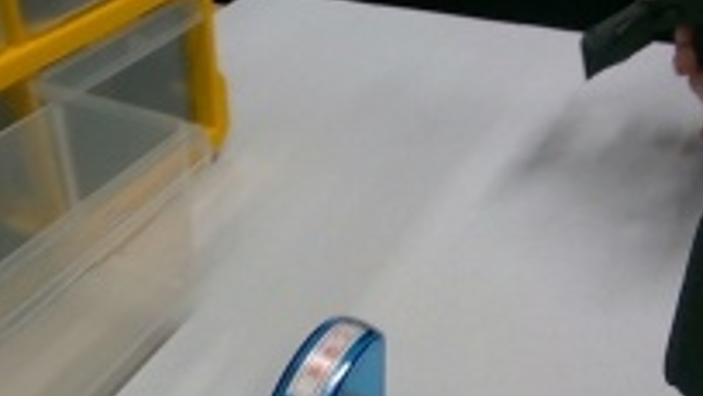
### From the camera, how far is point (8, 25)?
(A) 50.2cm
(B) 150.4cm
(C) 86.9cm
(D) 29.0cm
D

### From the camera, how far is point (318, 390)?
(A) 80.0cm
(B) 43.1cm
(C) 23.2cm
C

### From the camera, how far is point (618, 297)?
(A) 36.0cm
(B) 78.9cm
A

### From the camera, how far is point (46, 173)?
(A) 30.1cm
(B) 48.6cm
A

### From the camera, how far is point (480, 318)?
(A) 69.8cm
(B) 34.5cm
B

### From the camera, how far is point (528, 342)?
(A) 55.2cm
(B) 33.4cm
B

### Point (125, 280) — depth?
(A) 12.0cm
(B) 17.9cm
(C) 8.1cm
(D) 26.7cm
D

